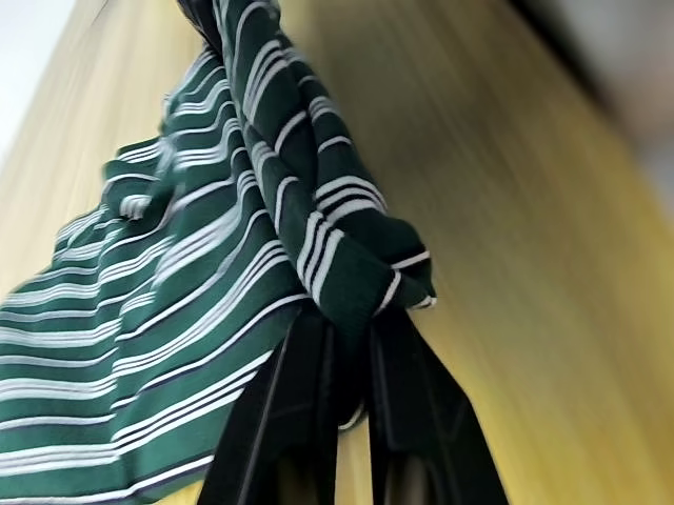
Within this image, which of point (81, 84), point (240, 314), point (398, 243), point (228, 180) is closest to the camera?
point (398, 243)

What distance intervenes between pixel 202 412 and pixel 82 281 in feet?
0.523

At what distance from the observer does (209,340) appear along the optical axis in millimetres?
136

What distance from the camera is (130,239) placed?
206 millimetres

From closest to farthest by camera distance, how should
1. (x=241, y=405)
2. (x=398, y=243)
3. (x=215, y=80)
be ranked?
(x=241, y=405)
(x=398, y=243)
(x=215, y=80)

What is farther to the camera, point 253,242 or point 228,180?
point 228,180

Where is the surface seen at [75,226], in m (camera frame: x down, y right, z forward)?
(-0.037, -0.213, 0.255)

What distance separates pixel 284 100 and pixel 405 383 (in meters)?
0.104

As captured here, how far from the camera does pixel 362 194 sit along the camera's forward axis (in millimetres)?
97

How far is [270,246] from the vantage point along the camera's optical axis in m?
0.125

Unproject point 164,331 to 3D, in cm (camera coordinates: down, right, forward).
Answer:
(2.9, -8.6, 15.5)

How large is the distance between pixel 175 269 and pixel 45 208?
1.197ft

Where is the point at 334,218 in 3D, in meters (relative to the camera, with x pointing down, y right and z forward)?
(-0.016, -0.002, 0.094)

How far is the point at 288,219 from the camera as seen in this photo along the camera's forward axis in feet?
0.311

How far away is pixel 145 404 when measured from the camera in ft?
0.480

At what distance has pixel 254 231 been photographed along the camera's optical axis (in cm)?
13.5

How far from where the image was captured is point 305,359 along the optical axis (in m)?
0.064

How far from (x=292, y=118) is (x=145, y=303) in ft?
0.418

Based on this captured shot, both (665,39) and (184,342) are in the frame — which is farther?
(184,342)

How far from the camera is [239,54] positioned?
120mm

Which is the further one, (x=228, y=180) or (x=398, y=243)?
(x=228, y=180)

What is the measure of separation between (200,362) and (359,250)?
0.097 metres

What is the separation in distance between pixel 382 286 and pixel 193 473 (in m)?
0.108
